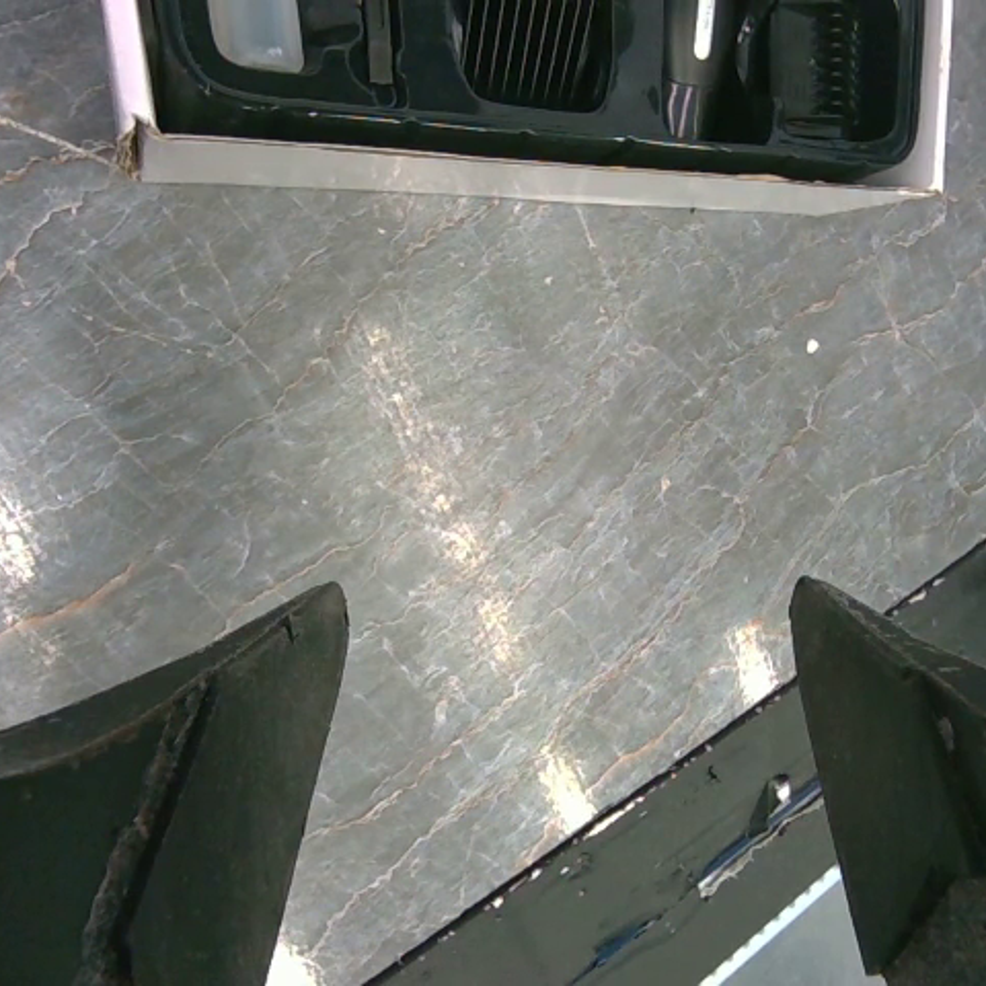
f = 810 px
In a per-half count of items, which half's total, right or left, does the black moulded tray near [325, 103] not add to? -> right
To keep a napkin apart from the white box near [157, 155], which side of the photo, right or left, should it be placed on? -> right
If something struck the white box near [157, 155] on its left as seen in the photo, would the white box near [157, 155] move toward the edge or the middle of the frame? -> the middle
